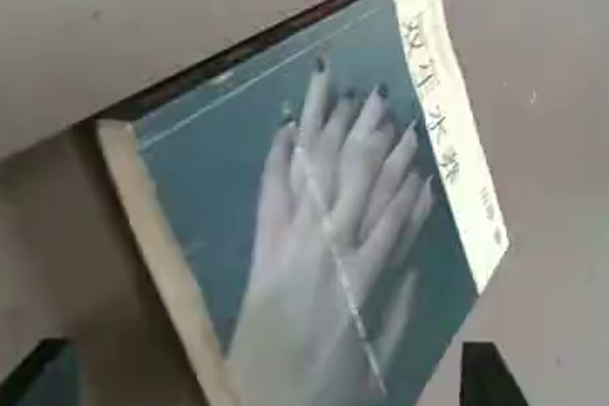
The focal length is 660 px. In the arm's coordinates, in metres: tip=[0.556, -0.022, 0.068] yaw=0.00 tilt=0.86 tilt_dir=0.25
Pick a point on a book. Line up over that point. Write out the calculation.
Book: at (301, 179)
Spot straight below the gripper: (165, 324)
Gap right in the picture: about 0.054 m
Gap up in the picture: about 0.042 m
Picture right, in the arm's axes = (cos(yaw), sin(yaw)) = (cos(0.00), sin(0.00)) = (1.000, 0.000)
Picture up, in the arm's axes = (-sin(yaw), cos(yaw)) = (0.000, 1.000)
Move = gap right * picture right + gap up * picture up = 0.054 * (1.000, 0.000) + 0.042 * (0.000, 1.000) = (0.054, 0.042) m
Goal = tip + move = (0.556, -0.022) + (0.054, 0.042) = (0.610, 0.020) m
Distance to move = sqrt(0.054^2 + 0.042^2) = 0.068 m
Lined up before the move (within 0.02 m)? 0.068 >= 0.02, so no
